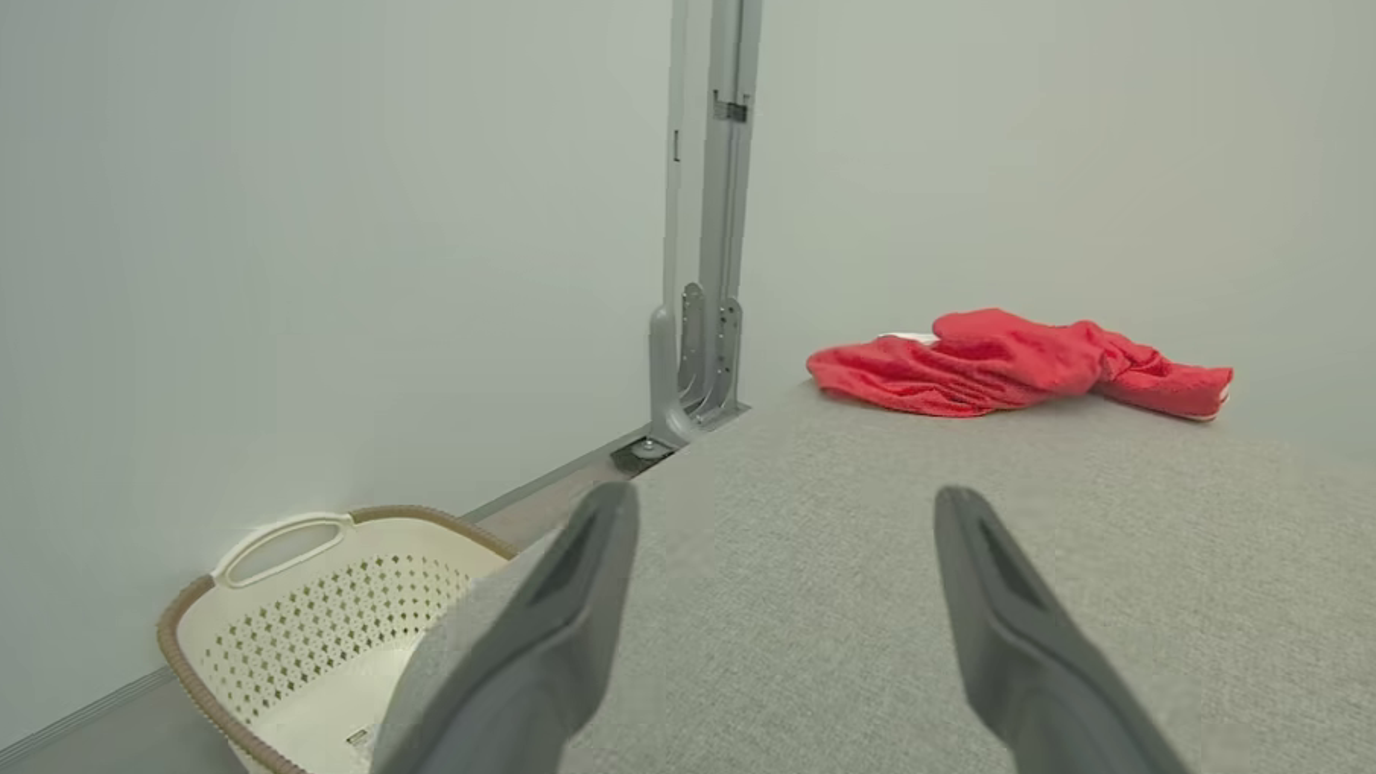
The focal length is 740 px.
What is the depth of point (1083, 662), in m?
0.076
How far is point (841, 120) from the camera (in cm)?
88.1
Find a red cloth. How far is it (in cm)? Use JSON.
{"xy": [1002, 361], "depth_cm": 47.1}
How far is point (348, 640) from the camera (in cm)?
69.8
